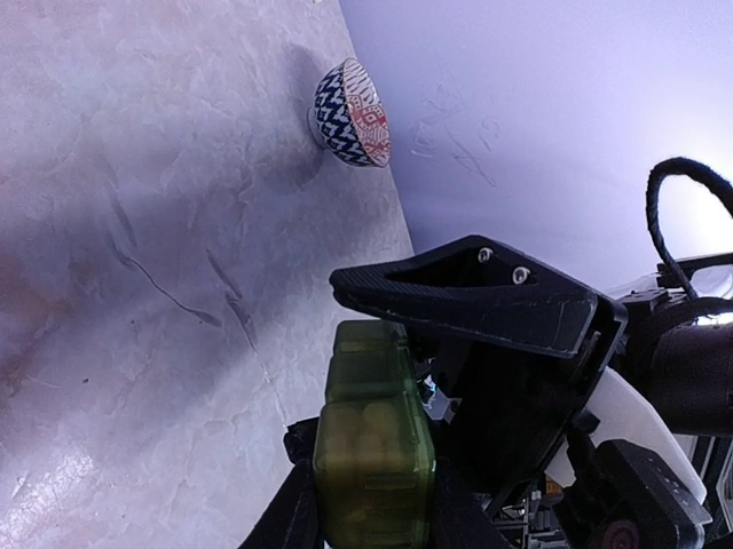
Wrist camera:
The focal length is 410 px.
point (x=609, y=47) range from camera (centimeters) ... 50
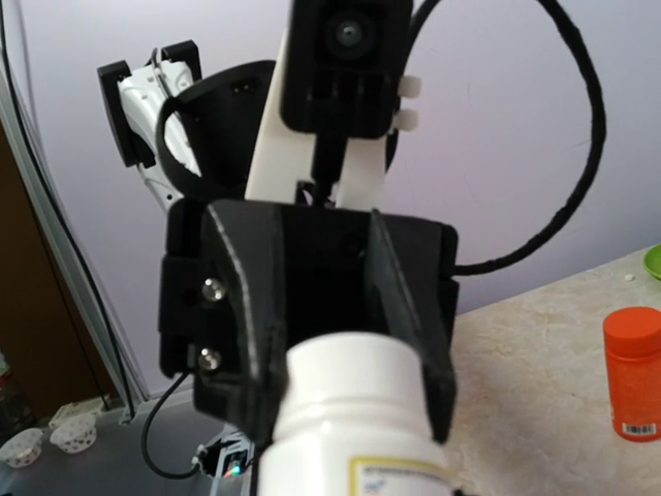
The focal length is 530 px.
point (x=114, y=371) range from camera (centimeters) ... 75
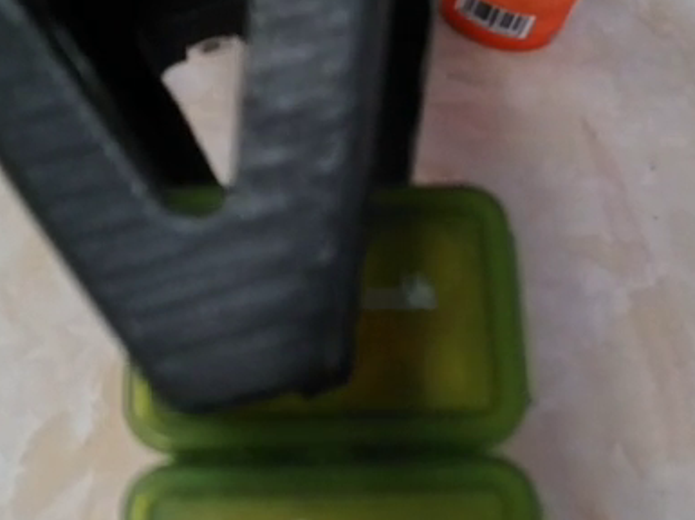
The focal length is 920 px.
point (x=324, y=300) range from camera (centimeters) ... 7
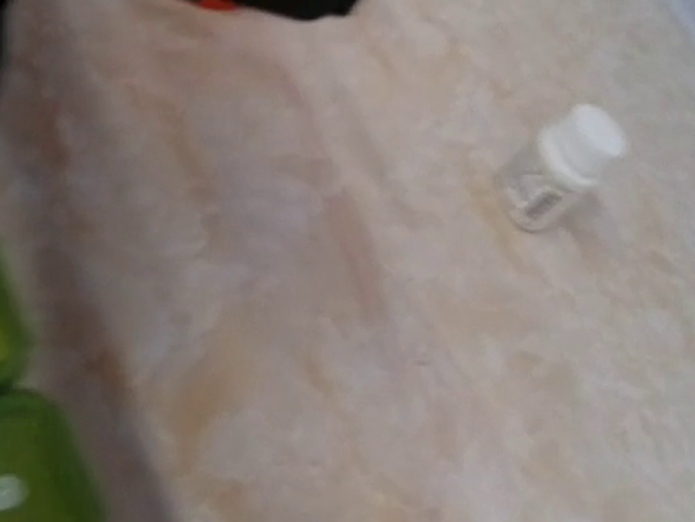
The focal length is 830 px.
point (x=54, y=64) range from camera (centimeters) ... 30
